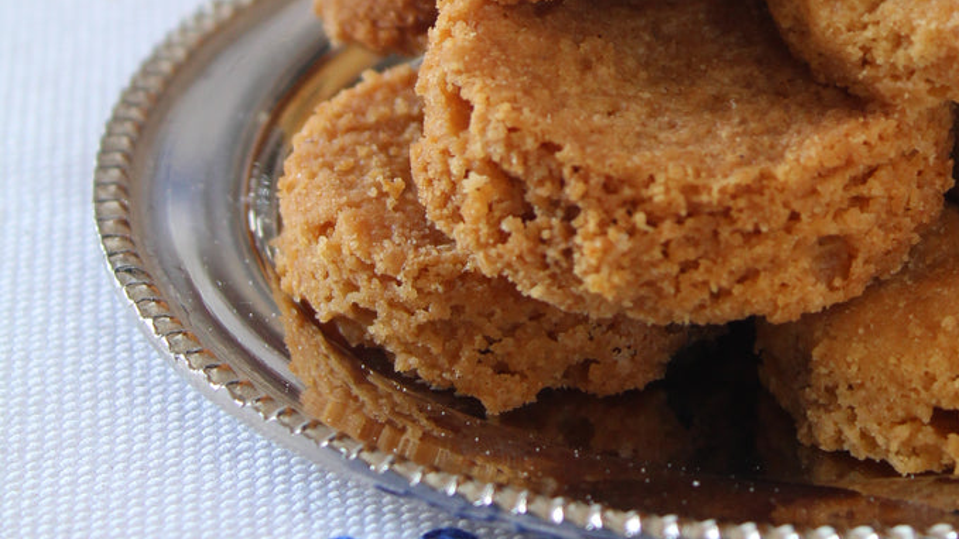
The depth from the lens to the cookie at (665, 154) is 33.4 centimeters.
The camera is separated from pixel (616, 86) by 34.2 centimeters.
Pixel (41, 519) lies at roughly 34.8 centimeters from the camera.
